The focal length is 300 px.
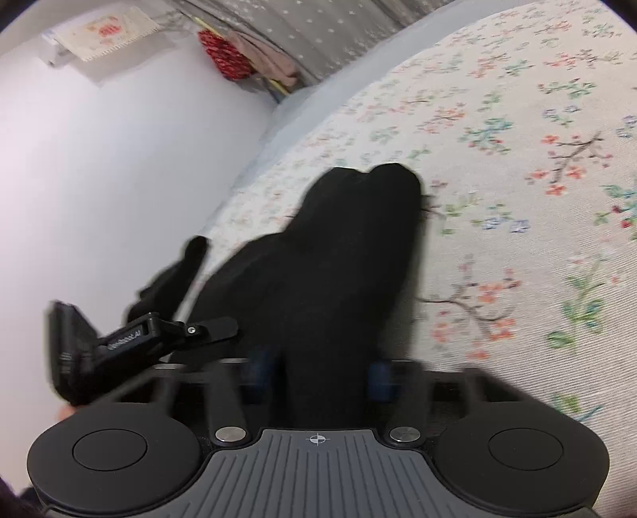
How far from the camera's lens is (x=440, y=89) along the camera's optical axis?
0.303 m

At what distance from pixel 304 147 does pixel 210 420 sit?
0.623 meters

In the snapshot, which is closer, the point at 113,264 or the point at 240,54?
the point at 113,264

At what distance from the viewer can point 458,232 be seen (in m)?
0.168

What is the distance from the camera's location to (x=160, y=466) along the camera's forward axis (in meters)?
0.042

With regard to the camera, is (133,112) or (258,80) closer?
(133,112)

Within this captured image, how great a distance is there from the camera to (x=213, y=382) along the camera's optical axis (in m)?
0.077

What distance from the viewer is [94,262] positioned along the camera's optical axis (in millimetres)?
1095

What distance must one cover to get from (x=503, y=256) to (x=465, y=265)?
2.3 centimetres

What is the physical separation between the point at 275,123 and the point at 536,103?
130.4cm

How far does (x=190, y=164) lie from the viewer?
5.209 ft

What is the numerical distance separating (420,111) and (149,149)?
5.462ft

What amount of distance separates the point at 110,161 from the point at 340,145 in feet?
4.861

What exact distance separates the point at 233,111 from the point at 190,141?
20.11 inches

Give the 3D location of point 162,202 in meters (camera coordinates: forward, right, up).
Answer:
(1.419, -0.886, 0.395)

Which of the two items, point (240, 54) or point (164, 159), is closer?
point (164, 159)

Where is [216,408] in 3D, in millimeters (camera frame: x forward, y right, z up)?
(65, -27, -33)

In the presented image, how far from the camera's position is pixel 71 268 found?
100.5 cm

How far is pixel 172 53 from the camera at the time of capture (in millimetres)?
1590

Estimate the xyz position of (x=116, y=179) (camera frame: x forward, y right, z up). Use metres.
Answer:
(1.237, -1.107, 0.505)

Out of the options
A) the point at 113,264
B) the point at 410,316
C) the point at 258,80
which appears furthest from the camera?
the point at 258,80

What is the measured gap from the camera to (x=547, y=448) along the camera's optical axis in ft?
0.138

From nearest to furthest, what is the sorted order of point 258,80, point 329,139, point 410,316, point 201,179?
point 410,316
point 329,139
point 201,179
point 258,80
